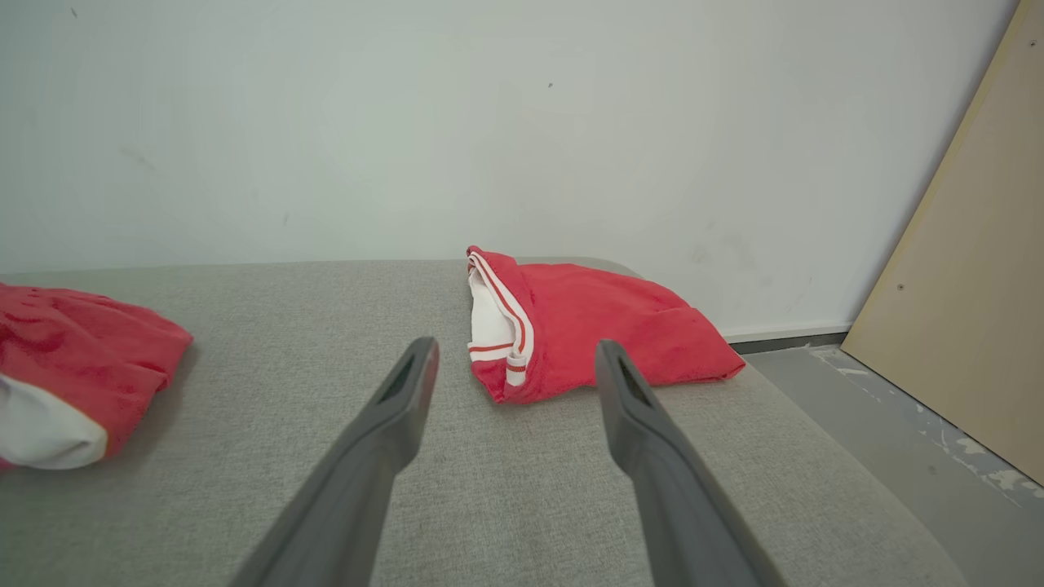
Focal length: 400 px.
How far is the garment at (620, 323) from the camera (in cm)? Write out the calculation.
Physical size ≈ 19.5 cm
Endpoints: (471, 325), (709, 322)
Size in pixels = sqrt((709 - 471)^2 + (325 - 322)^2) = 238 px
Distance = focal length * physical size / size in pixels = 400 * 19.5 / 238 = 32.8 cm
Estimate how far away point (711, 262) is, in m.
0.802
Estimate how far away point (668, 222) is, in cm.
73.1
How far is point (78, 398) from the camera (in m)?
0.187
